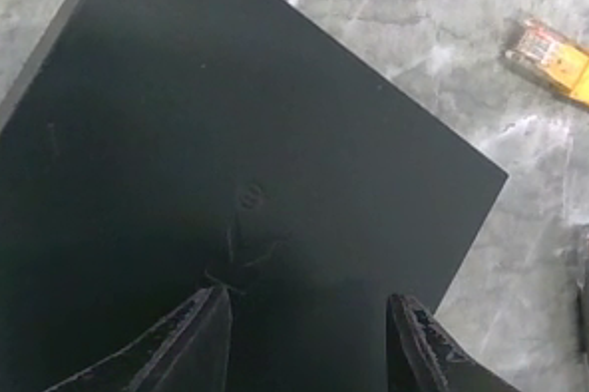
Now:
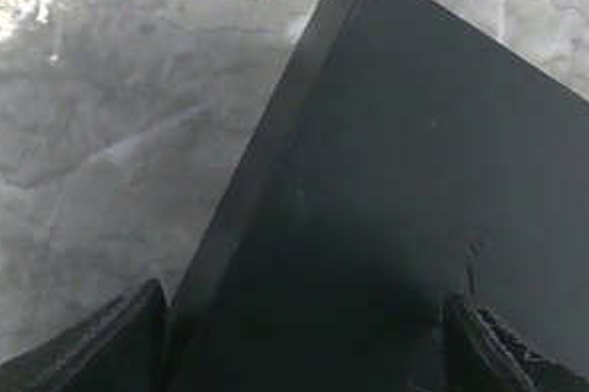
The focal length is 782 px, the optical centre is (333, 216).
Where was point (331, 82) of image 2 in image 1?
moved
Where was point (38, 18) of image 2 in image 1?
out of view
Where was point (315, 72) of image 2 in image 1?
moved
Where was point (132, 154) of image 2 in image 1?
out of view
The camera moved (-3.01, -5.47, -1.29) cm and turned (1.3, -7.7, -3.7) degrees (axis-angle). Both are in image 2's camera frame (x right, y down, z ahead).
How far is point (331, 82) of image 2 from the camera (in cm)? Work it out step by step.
Match in image 1: it moved, so can't triangulate
Estimated depth ≈ 14.2 cm
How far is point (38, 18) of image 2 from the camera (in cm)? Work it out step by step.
Match in image 1: out of view, so can't triangulate
Estimated depth ≈ 14.5 cm
